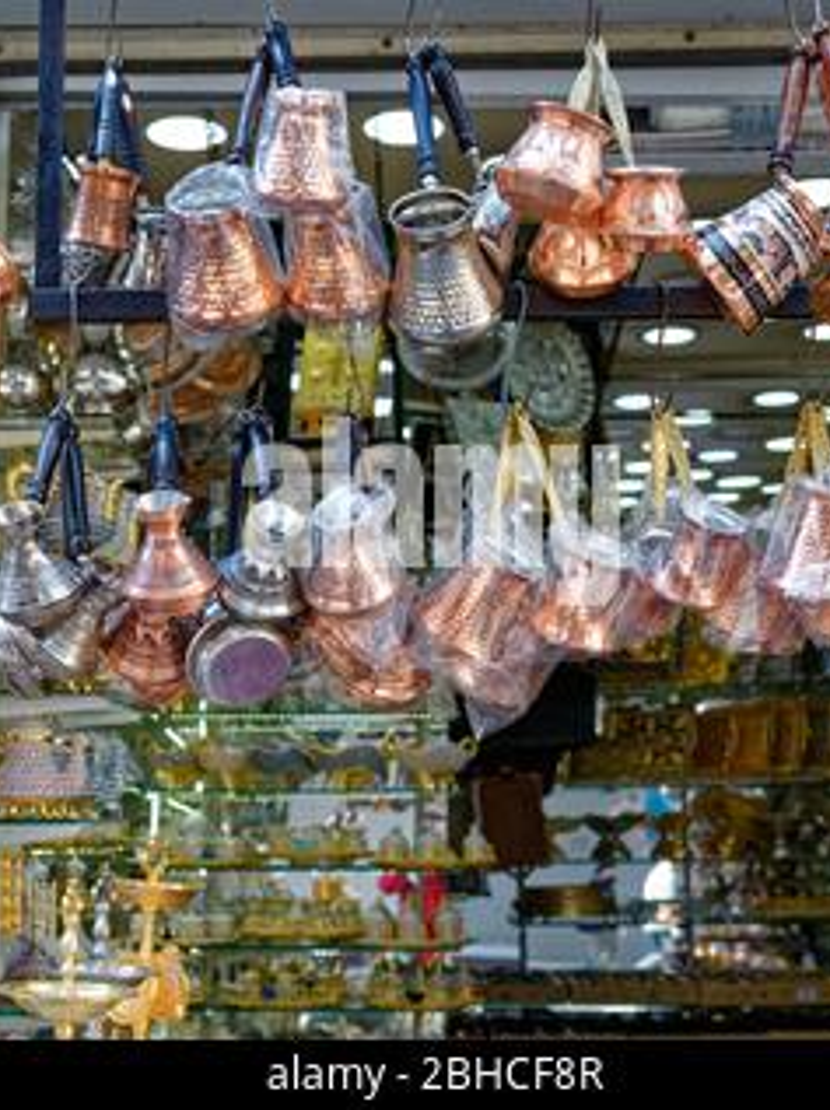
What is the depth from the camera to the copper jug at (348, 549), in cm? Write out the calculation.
Edges: (352, 482), (352, 616)
True span across the view ≈ 17.5 cm
Apparent span = 616 - 482 = 134 px
Focal length ≈ 2040 px
Distance = focal length * true span / apparent span = 2040 * 17.5 / 134 = 266.4 cm
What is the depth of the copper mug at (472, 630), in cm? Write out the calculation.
Edges: (483, 564), (484, 706)
True span across the view ≈ 18.9 cm
Apparent span = sqrt((484 - 483)^2 + (706 - 564)^2) = 142 px
Distance = focal length * true span / apparent span = 2040 * 18.9 / 142 = 271.5 cm
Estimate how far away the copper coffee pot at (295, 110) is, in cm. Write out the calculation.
Edges: (275, 18), (275, 209)
True span across the view ≈ 22.7 cm
Apparent span = 209 - 18 = 191 px
Distance = focal length * true span / apparent span = 2040 * 22.7 / 191 = 242.5 cm
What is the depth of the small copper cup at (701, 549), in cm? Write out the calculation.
Edges: (721, 503), (682, 607)
True span across the view ≈ 14.6 cm
Apparent span = sqrt((721 - 682)^2 + (607 - 503)^2) = 111 px
Distance = focal length * true span / apparent span = 2040 * 14.6 / 111 = 268.3 cm
